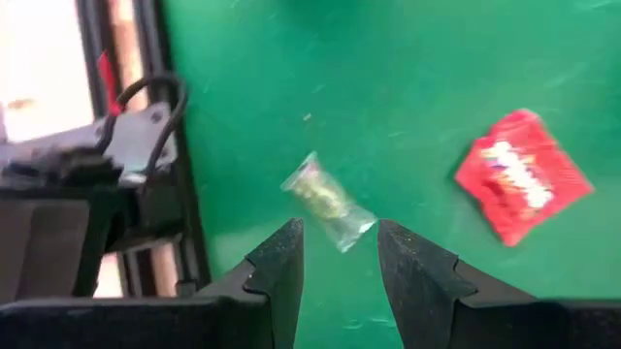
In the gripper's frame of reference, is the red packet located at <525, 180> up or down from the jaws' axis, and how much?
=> 0.025 meters down
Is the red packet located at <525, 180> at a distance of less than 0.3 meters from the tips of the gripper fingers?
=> yes
